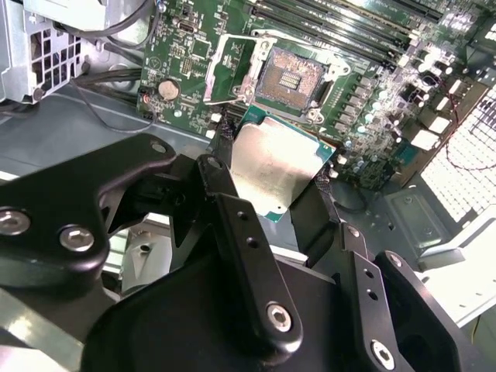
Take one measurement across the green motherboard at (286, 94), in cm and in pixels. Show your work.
Physical span: about 31.8 cm
Edges: (139, 94), (465, 94)
Span in the image = 465 - 139 = 326 px
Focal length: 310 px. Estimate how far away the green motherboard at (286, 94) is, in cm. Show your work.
Distance from the camera = focal length * physical span / span in the image = 310 * 31.8 / 326 = 30.2 cm
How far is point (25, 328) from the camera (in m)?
0.059
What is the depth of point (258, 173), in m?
0.150
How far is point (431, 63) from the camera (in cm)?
29.2
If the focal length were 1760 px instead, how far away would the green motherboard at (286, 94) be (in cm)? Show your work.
Distance from the camera = focal length * physical span / span in the image = 1760 * 31.8 / 326 = 171.7 cm
